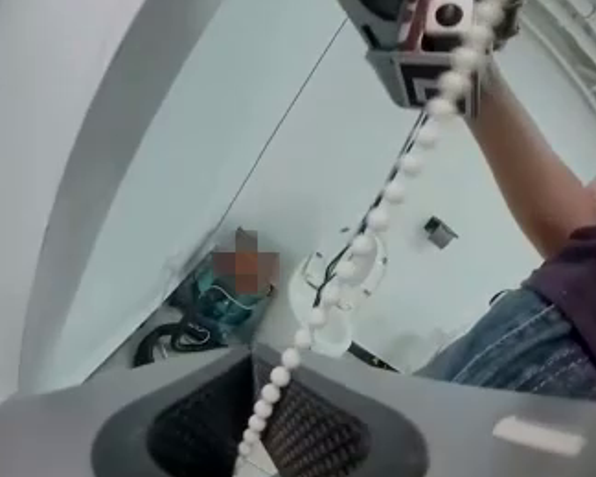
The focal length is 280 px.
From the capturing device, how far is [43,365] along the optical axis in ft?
1.08

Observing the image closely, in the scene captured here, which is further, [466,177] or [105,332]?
[466,177]

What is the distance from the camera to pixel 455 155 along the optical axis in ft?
5.45

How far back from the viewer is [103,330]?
23.48 inches

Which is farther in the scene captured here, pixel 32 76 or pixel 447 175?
pixel 447 175

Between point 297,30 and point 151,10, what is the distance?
0.42 m

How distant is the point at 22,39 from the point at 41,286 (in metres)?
0.24

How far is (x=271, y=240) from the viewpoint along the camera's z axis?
1729mm

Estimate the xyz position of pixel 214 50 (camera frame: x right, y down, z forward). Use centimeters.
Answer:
(-8.4, -20.0, 24.8)

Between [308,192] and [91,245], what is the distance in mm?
1434

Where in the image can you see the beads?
(276, 374)

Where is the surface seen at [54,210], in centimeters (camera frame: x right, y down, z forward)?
(-20.2, -2.0, 17.8)

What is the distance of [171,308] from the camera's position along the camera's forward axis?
121.5 cm

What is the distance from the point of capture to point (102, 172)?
211 mm

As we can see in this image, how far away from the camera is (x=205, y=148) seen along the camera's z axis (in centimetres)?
45.6

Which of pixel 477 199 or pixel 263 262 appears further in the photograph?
pixel 477 199

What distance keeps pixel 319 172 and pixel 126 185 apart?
141.9cm

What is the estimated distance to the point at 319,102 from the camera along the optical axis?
1.51 m
